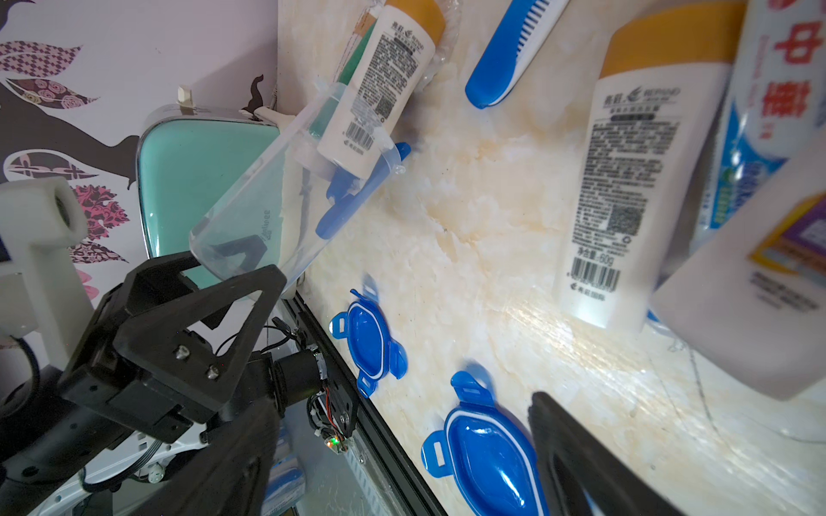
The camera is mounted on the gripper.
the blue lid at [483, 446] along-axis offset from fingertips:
7.2 centimeters
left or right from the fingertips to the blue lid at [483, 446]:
Right
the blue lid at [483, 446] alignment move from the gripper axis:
6.1 centimeters right; 13.7 centimeters down
